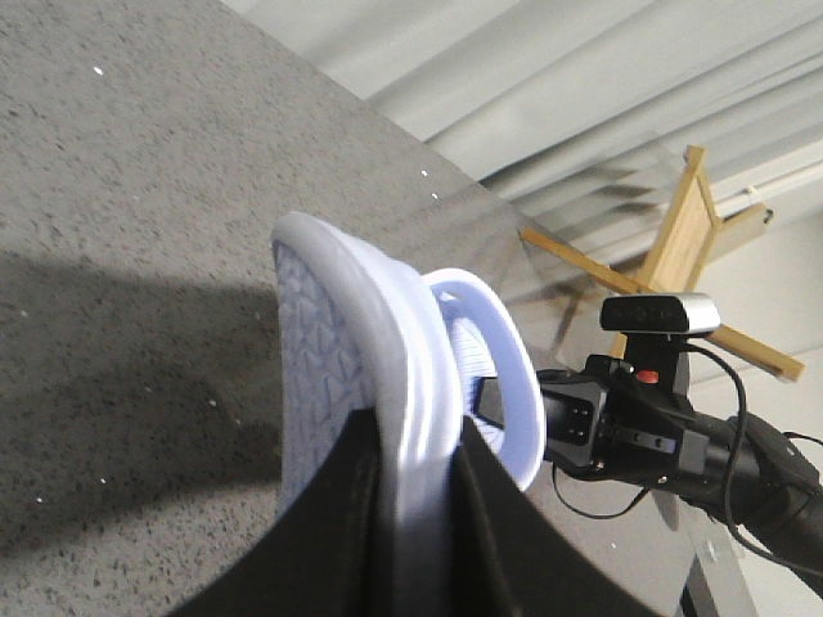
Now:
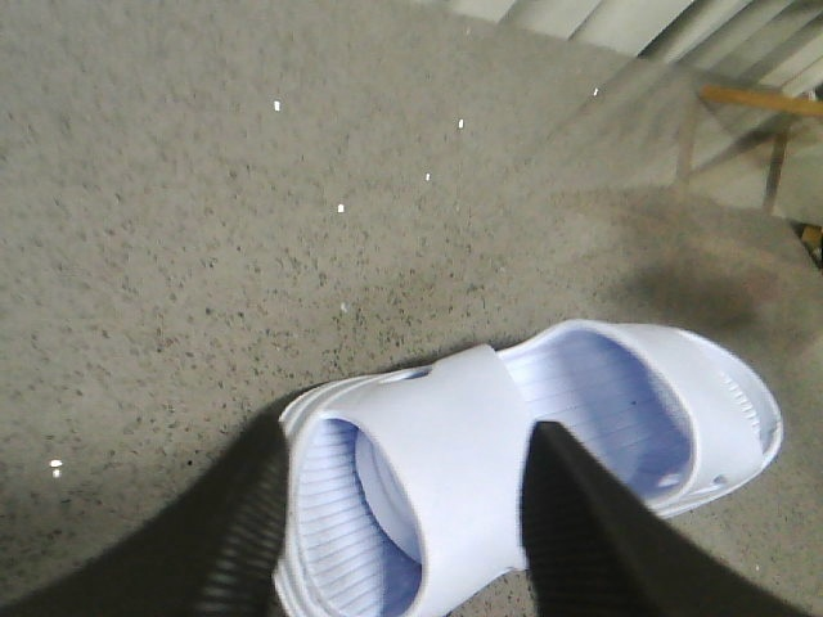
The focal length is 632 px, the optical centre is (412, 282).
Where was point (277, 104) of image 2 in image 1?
[97, 69]
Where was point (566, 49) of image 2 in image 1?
[418, 149]
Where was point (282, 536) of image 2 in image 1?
on the gripper
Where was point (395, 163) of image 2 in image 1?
[216, 178]
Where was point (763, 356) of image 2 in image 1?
hidden
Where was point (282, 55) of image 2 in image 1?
[123, 27]
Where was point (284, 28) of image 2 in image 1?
[136, 5]
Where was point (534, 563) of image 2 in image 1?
on the gripper
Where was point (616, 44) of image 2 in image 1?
[462, 164]
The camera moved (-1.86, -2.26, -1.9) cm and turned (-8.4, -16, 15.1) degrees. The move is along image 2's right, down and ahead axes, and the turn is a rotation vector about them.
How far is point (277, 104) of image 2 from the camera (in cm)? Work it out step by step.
Match in image 1: (97, 69)
Lens distortion: small
Without the rotation = (97, 69) rotated by (8.4, 16, -15.1) degrees = (231, 54)
Parallax in y = 54 - 104 = -50 px
Pixels from centre = 54 - 282 = -228 px
Depth = (focal length · move down - pixels from centre · move ahead) / parallax = (632 · (-2.26) - (-228) · (-1.9)) / (-50) = (-1428.32 - 433.2) / (-50) = -1861.52 / (-50) = 37.2 cm
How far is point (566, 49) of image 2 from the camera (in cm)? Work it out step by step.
Match in image 1: (418, 149)
Lens distortion: small
Without the rotation = (418, 149) rotated by (8.4, 16, -15.1) degrees = (551, 21)
Parallax in y = 21 - 49 = -28 px
Pixels from centre = 21 - 282 = -261 px
Depth = (focal length · move down - pixels from centre · move ahead) / parallax = (632 · (-2.26) - (-261) · (-1.9)) / (-28) = (-1428.32 - 495.9) / (-28) = -1924.22 / (-28) = 68.7 cm
